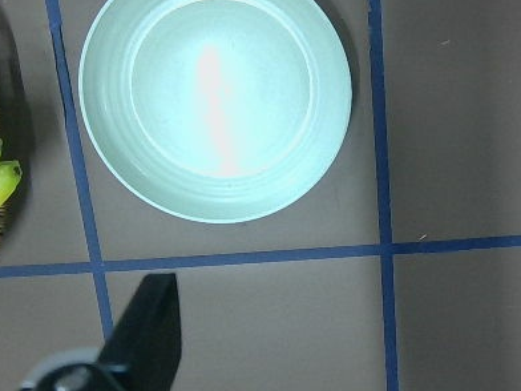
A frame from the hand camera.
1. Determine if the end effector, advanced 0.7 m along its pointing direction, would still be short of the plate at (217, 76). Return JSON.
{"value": false}
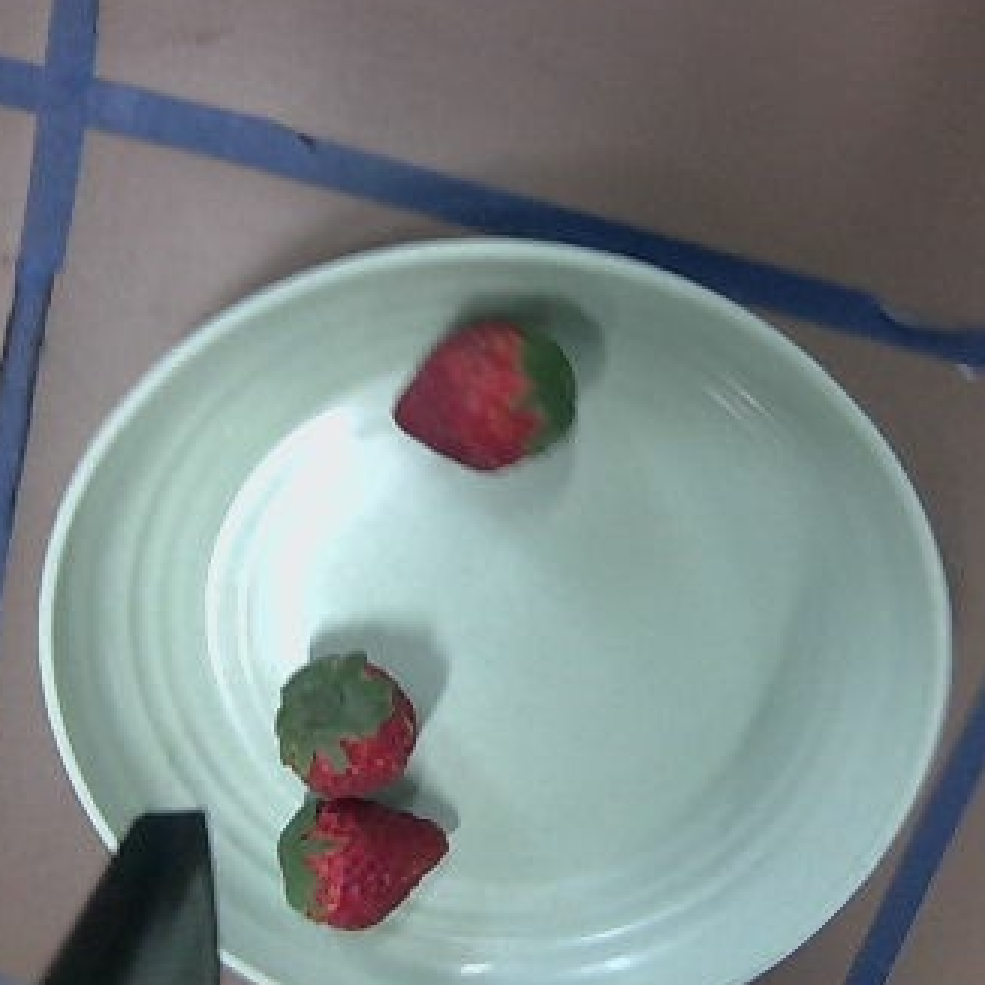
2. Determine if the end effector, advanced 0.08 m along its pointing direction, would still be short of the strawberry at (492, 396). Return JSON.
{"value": true}
